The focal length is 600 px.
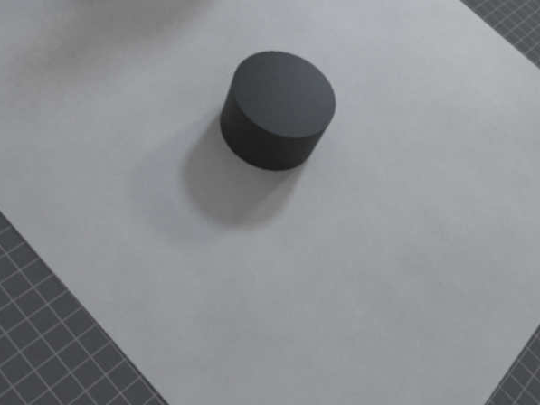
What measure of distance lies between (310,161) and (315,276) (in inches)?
2.74

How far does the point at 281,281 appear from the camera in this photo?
0.298m

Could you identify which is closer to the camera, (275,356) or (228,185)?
(275,356)

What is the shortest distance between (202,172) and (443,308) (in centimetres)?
14.6

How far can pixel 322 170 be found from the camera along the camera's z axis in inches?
13.29

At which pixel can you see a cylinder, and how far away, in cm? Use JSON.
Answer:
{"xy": [276, 110], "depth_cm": 30.6}

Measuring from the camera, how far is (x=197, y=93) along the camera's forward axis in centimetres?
34.0

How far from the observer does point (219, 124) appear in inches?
13.13

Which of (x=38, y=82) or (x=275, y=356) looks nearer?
(x=275, y=356)

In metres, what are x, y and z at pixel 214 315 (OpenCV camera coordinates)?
(-0.026, 0.053, 0.280)

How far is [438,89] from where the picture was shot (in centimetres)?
39.5

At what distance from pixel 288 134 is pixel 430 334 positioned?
0.410 ft

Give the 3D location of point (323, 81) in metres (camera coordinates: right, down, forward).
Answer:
(0.029, -0.065, 0.325)

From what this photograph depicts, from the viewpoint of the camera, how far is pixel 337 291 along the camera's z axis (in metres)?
0.304

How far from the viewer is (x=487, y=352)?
1.017 feet

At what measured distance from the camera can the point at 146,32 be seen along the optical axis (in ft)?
1.151

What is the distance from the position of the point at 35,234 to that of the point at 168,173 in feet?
0.235

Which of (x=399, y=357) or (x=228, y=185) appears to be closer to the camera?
(x=399, y=357)
